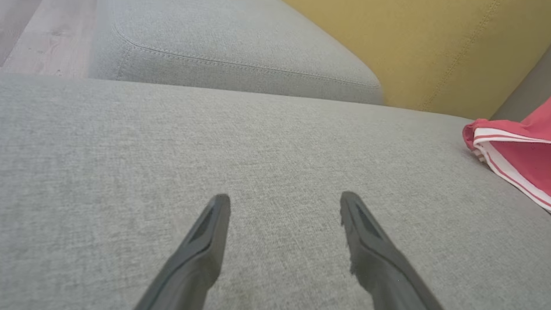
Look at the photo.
> Does the spot at (242, 133) or the mustard-yellow back cushion at (406, 18) sit farther from the camera?
The mustard-yellow back cushion at (406, 18)
> Camera-to-spot at (424, 76) range?
Approximately 63.0 cm
> Can you tell me whether the spot at (259, 258) or the spot at (516, 39) is closer to the camera?
The spot at (259, 258)
